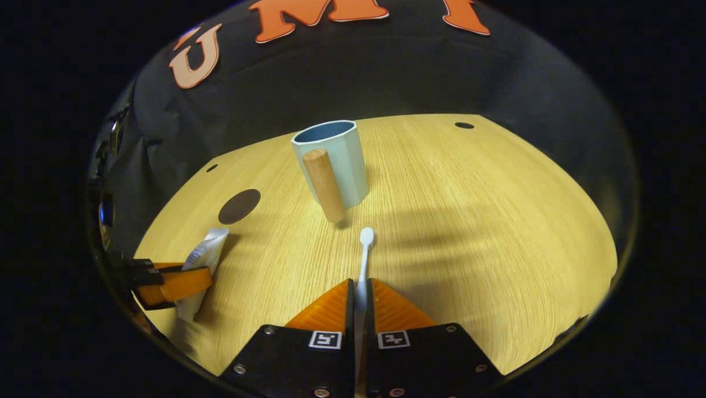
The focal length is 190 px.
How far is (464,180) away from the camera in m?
0.211

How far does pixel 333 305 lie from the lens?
9.8cm

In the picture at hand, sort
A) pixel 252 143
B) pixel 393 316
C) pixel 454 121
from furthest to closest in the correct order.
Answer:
pixel 252 143 > pixel 454 121 > pixel 393 316

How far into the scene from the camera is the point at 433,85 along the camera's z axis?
391 millimetres

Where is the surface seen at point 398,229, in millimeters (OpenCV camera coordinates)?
(44, 34, 174)

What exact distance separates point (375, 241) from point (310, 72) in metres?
0.497

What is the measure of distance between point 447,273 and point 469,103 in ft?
1.859

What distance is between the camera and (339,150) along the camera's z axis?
0.162 m

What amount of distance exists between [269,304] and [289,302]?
0.88 inches

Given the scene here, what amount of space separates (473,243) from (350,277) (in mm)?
117

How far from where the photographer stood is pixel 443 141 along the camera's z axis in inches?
12.29

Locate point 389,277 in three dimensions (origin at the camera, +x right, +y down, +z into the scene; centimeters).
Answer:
(2.9, 7.2, 13.6)

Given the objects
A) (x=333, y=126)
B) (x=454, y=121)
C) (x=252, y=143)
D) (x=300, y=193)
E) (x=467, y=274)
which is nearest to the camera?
(x=467, y=274)

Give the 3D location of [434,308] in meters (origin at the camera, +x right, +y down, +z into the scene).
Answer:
(0.060, 0.092, 0.105)

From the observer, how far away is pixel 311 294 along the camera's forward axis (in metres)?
0.134

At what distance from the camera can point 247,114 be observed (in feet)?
1.570

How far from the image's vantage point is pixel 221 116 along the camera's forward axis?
45.3cm

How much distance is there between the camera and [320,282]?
0.143 m

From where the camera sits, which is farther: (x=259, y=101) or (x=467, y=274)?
(x=259, y=101)

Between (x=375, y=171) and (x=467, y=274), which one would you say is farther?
(x=375, y=171)

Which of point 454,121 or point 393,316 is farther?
point 454,121

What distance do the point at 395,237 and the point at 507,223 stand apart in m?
0.127

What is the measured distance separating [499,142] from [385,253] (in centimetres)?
36.3
